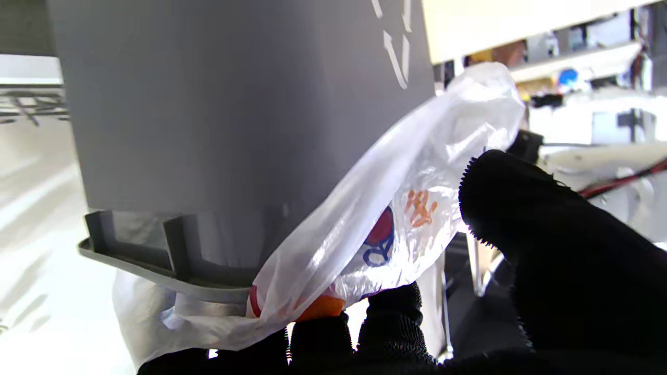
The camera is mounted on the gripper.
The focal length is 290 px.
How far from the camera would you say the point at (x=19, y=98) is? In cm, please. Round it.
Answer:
29 cm
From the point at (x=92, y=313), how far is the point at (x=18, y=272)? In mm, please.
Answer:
79 mm
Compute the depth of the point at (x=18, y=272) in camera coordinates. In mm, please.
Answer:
273 mm
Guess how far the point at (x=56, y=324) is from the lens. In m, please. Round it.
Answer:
0.29 m
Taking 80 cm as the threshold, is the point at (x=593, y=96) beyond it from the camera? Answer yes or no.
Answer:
yes
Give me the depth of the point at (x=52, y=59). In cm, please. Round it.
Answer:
31 cm
